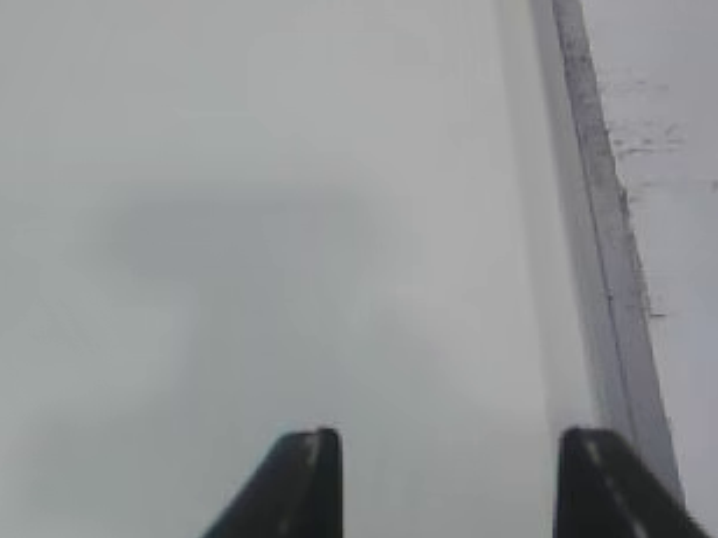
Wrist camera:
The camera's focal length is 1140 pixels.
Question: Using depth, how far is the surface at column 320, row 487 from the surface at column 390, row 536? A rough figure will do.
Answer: 24 centimetres

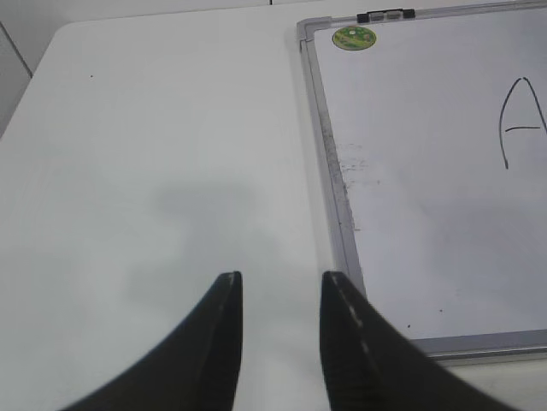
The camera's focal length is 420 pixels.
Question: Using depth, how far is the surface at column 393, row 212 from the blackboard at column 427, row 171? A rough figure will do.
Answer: 6 centimetres

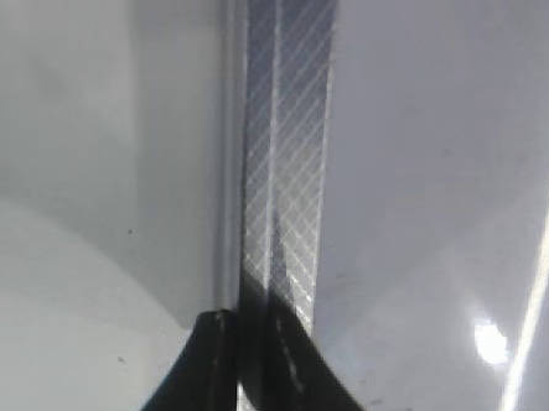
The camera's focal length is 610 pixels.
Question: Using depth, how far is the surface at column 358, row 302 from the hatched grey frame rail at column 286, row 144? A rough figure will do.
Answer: 4 centimetres

